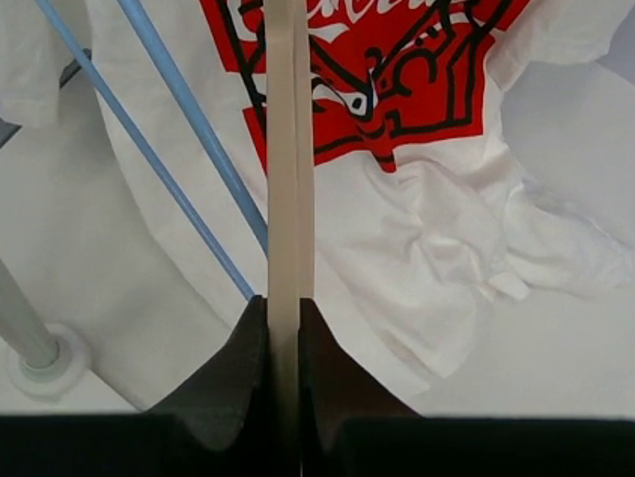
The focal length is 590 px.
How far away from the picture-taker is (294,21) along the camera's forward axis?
0.14m

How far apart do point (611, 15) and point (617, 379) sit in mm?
314

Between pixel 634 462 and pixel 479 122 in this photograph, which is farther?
pixel 479 122

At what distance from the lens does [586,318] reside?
1.813ft

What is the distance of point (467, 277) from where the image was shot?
0.52 metres

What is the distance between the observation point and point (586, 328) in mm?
549

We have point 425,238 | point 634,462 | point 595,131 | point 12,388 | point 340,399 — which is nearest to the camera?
point 634,462

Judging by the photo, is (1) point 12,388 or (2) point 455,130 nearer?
(1) point 12,388

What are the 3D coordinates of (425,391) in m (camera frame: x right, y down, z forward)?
(0.090, 0.129, 0.496)

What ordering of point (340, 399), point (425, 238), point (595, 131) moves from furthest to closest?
point (595, 131), point (425, 238), point (340, 399)

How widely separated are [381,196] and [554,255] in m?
0.16

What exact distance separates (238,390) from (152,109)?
408mm

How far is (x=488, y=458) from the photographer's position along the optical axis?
1.36 inches

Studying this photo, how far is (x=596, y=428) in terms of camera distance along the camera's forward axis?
0.04 m

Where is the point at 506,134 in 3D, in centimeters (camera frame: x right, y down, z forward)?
(19.5, -10.7, 61.3)

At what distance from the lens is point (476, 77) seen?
1.547 ft

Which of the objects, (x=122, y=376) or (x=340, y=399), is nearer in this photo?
(x=340, y=399)

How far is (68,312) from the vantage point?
0.46 metres

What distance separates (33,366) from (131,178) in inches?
6.59

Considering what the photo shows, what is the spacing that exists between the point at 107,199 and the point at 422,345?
30.0 cm

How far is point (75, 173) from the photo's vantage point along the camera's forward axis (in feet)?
1.66

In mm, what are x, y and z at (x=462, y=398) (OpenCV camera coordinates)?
(123, 135, 501)

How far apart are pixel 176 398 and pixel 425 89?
1.389 feet
